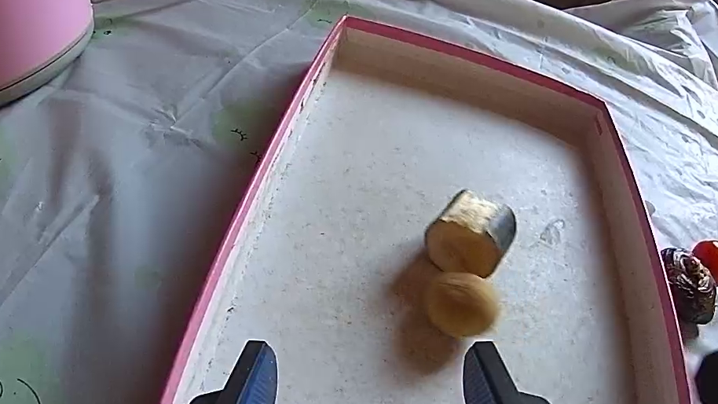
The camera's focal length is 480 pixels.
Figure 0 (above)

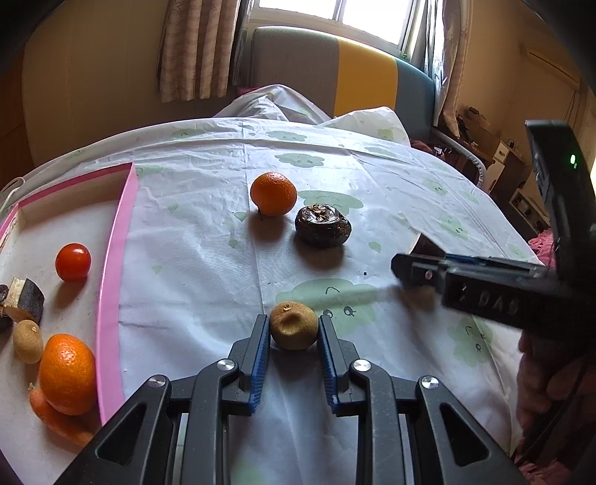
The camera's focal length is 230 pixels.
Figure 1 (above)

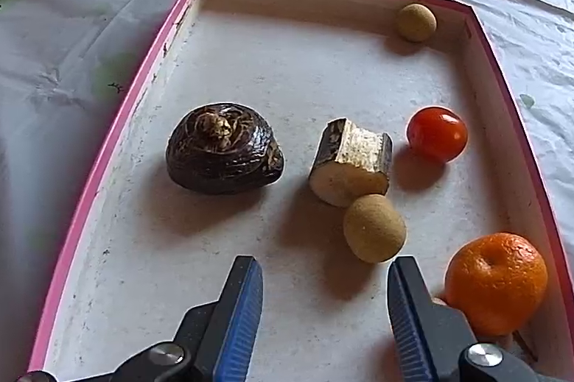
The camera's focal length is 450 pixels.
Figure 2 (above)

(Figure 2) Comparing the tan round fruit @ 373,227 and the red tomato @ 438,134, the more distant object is the red tomato.
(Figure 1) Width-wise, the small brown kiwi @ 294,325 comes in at 2.3 cm.
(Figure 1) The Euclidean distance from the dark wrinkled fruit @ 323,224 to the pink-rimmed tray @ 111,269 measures 14.5 cm.
